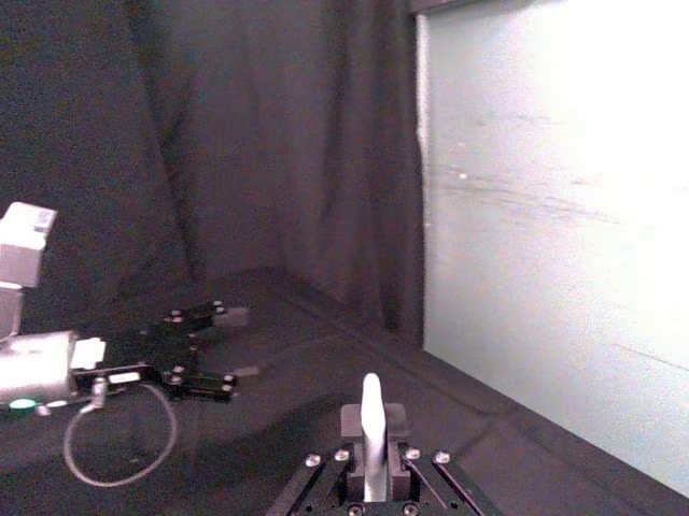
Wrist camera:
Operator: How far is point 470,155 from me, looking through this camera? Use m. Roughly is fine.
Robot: 0.78 m
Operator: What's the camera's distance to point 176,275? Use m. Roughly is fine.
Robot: 0.82 m
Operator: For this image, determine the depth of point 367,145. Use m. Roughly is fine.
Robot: 0.84 m
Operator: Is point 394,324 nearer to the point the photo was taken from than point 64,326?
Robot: No
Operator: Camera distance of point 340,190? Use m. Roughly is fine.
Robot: 0.87 m
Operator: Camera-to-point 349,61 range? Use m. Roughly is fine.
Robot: 0.79 m
